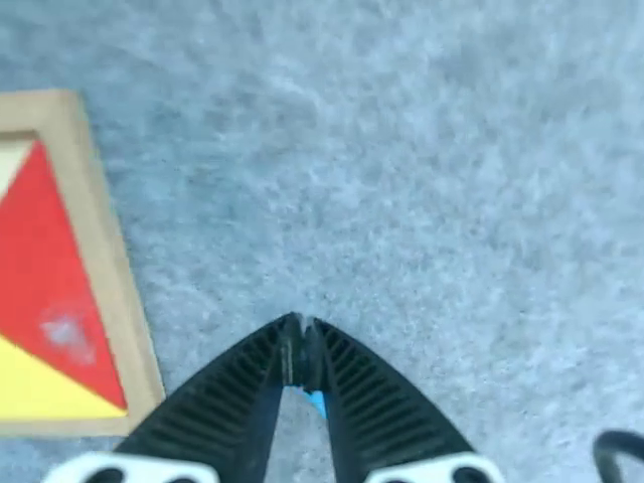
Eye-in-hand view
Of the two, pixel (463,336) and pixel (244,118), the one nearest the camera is pixel (244,118).
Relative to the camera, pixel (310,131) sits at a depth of 5.0 inches.
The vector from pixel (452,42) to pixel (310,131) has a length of 1.7 inches.
